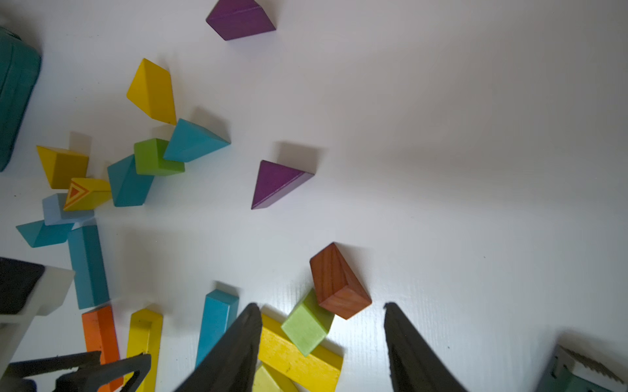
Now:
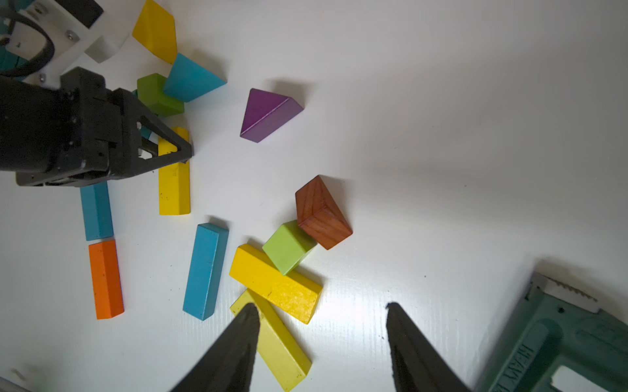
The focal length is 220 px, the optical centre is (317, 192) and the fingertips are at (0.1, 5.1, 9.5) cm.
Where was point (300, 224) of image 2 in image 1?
[320, 304]
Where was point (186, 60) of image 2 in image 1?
[188, 125]
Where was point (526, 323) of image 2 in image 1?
out of view
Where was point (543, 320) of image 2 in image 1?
out of view
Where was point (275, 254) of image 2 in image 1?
[295, 335]
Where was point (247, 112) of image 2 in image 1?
[258, 185]
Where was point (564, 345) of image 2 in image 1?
out of view
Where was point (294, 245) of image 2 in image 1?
[314, 325]
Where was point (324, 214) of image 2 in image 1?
[345, 293]
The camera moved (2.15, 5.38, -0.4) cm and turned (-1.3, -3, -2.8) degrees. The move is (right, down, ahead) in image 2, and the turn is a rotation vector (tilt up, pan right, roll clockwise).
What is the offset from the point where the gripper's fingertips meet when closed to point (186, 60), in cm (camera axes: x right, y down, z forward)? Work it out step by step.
In image 1: (188, 125)
Lens distortion: small, but non-square pixels can throw off triangulation
Depth by eye ≈ 21.4 cm
Right of the camera ≈ -12.8 cm
Down from the camera ≈ -12.0 cm
Offset = (right, down, depth) - fingertips = (-12.8, -12.0, 21.4) - (0.1, 5.1, 9.5) = (-12.9, -17.1, 11.9) cm
Between the fingers? no
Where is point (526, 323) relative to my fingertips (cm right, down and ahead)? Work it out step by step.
In image 1: out of view, so can't triangulate
Depth by eye ≈ 14.2 cm
Right of the camera ≈ 13.5 cm
Down from the camera ≈ 7.9 cm
Offset = (right, down, depth) - fingertips = (13.5, 7.9, 14.2) - (0.1, 5.1, 9.5) = (13.4, 2.8, 4.7) cm
Between the fingers? no
